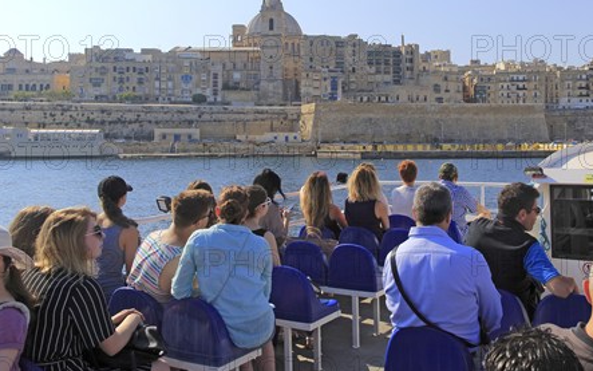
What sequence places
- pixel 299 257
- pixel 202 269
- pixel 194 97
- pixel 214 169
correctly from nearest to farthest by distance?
pixel 202 269 → pixel 299 257 → pixel 214 169 → pixel 194 97

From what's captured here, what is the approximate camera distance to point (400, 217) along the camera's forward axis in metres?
4.90

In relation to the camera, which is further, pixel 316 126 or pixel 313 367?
pixel 316 126

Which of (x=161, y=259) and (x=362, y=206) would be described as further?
(x=362, y=206)

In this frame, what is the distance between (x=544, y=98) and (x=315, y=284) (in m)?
80.6

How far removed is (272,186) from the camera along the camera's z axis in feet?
13.8

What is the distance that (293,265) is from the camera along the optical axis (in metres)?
3.97

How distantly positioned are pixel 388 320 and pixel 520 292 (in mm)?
1577

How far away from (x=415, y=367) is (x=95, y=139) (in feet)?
193

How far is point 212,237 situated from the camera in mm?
2700

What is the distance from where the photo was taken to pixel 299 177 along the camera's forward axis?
3780cm

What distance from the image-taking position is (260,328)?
9.15 ft

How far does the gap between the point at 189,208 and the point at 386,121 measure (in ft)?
203

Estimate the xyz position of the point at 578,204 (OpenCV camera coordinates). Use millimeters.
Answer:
(1648, 110, 3708)

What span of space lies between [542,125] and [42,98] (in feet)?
175

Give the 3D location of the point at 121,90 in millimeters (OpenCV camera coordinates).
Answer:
(-20582, -11196, 77705)

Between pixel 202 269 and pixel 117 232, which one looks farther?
pixel 117 232

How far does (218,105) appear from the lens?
235 feet

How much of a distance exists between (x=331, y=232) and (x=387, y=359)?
2.28m

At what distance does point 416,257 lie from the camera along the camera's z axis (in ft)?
7.47

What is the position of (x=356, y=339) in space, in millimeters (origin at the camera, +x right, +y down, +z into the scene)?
(334, 851, 3590)

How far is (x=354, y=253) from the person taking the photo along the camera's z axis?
12.1ft

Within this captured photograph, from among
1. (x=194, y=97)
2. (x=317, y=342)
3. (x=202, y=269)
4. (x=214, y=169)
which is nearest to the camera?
(x=202, y=269)
